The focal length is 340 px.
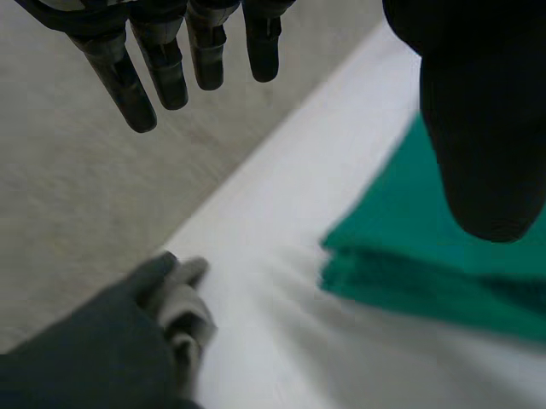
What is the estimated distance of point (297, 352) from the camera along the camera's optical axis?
23.8 cm

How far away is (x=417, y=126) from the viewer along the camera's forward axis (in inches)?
13.21

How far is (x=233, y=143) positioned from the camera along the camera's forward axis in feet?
2.402

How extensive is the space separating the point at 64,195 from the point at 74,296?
196 mm

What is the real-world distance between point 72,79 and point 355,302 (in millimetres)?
617

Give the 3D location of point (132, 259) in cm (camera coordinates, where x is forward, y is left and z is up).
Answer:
(67.5, 28.6, -10.6)

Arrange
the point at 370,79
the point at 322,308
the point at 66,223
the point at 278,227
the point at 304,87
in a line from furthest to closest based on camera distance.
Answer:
the point at 304,87, the point at 66,223, the point at 370,79, the point at 278,227, the point at 322,308

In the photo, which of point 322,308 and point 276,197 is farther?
point 276,197

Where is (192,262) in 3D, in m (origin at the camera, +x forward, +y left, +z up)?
(0.427, 0.104, -0.070)

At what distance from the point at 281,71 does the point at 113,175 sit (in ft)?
1.390

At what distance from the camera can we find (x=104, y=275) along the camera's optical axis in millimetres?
658

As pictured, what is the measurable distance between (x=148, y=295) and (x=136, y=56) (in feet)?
1.602

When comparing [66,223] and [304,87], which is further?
[304,87]

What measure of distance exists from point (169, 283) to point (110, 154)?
383 mm

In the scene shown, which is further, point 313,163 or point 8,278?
point 8,278

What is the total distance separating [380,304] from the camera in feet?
0.747

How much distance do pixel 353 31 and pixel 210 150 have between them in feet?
1.545

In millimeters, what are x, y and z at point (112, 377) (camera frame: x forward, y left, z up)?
(245, 119, -126)

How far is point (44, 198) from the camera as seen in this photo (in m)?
0.595

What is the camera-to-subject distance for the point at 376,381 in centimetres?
18.8

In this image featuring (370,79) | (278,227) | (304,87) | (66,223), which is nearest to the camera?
(278,227)

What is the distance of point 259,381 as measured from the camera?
0.787 ft

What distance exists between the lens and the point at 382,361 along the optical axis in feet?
0.642
